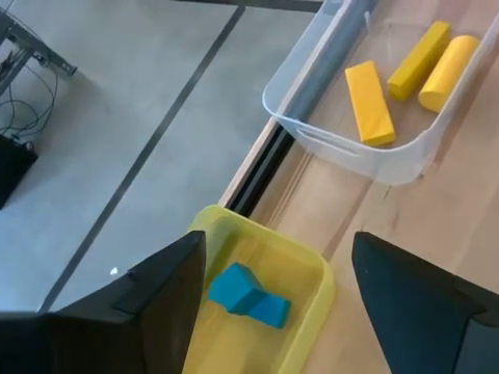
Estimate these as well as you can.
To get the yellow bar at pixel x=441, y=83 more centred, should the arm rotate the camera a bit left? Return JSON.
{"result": "no"}
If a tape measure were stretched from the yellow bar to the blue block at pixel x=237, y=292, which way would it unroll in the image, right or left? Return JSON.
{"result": "left"}
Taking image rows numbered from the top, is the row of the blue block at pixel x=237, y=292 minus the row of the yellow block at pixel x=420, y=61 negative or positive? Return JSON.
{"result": "positive"}
